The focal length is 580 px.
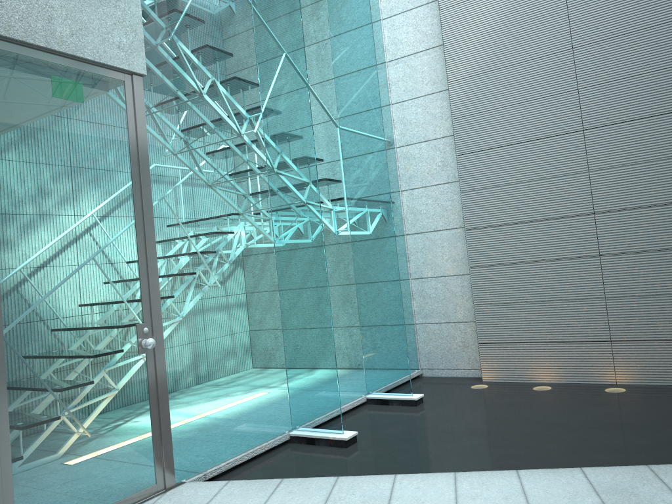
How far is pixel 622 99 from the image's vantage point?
4.16 meters

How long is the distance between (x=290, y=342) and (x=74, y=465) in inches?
58.1

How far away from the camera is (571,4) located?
4337mm

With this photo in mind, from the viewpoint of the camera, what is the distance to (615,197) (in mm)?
4180

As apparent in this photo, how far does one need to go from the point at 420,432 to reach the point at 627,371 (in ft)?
5.59

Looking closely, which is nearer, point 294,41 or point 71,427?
point 71,427

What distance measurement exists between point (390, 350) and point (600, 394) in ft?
4.79

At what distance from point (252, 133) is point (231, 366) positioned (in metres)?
1.43

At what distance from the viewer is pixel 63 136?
2.56 meters

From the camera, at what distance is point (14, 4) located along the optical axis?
2.42m

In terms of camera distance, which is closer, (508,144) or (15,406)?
(15,406)

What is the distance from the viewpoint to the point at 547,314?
4.45 meters

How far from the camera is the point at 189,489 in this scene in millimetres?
2756

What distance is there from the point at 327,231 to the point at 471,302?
5.04 feet

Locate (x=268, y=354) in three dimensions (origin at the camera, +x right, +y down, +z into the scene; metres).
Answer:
(-0.41, 0.74, 3.53)

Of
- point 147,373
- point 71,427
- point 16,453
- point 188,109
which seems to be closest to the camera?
point 16,453

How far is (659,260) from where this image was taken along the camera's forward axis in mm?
4032

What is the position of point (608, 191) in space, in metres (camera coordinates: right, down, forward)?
(1.98, -0.29, 4.21)

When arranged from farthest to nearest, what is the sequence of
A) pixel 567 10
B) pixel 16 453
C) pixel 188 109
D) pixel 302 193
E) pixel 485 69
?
1. pixel 485 69
2. pixel 567 10
3. pixel 302 193
4. pixel 188 109
5. pixel 16 453

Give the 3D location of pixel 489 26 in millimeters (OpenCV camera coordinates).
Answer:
(1237, -1650, 4674)

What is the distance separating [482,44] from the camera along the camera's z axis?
185 inches

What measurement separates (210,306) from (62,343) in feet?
2.84

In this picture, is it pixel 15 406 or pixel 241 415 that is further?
pixel 241 415
